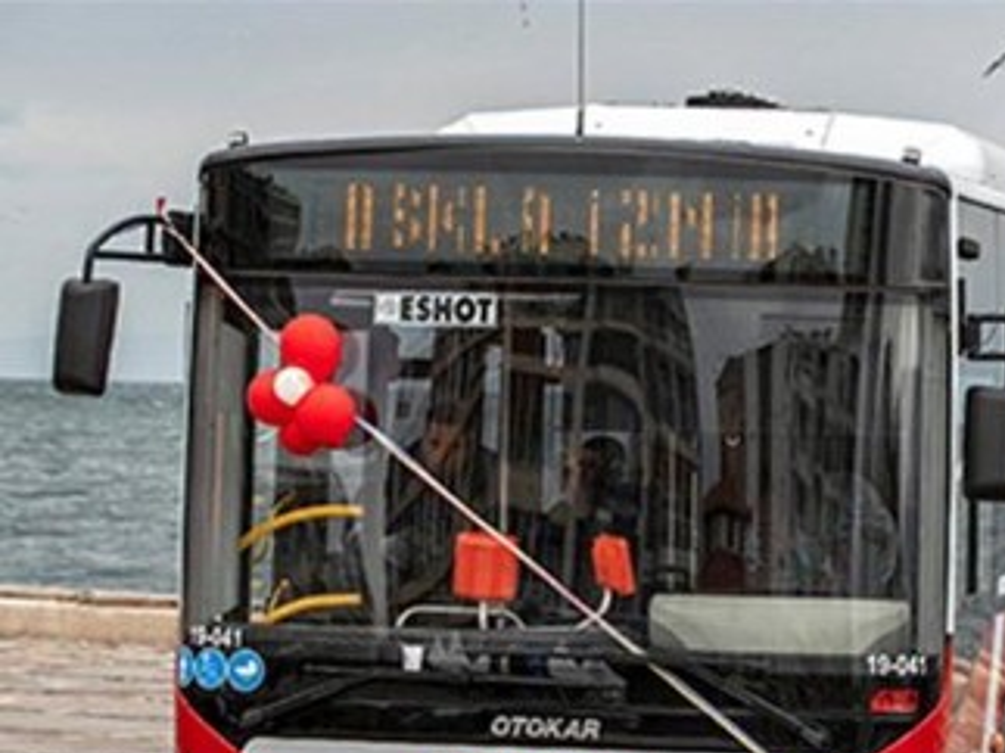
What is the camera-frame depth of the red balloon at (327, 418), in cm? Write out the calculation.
Edge pixels: (287, 429), (357, 429)
Physical size parallel to the image plane ≈ 20.7 cm
Apparent size = 357 - 287 = 70 px
Focal length ≈ 4850 px
Depth = focal length · physical size / apparent size = 4850 · 20.7 / 70 = 1434.2 cm
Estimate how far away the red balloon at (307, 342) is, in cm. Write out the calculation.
Edge pixels: (316, 313), (316, 380)
Physical size parallel to the image plane ≈ 19.8 cm
Apparent size = 380 - 313 = 67 px
Depth = focal length · physical size / apparent size = 4850 · 19.8 / 67 = 1433.3 cm
